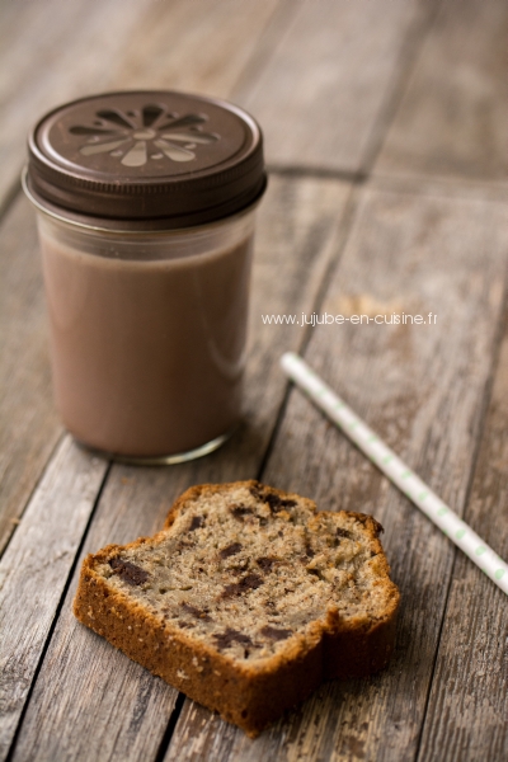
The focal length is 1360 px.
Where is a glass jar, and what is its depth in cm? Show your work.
Location: (146, 273)
Endpoints: (139, 93), (154, 461)
Size in the image = sqrt((154 - 139)^2 + (461 - 93)^2) = 368 px
Actual size ≈ 11.7 cm
Depth = focal length * actual size / size in the image = 1360 * 11.7 / 368 = 43.2 cm
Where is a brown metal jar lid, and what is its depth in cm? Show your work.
Location: (145, 161)
Endpoints: (28, 161), (262, 159)
Size in the image = sqrt((262 - 28)^2 + (161 - 159)^2) = 234 px
Actual size ≈ 7.1 cm
Depth = focal length * actual size / size in the image = 1360 * 7.1 / 234 = 41.3 cm
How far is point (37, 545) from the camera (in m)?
0.43
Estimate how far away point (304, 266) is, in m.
0.58
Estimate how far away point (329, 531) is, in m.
0.41
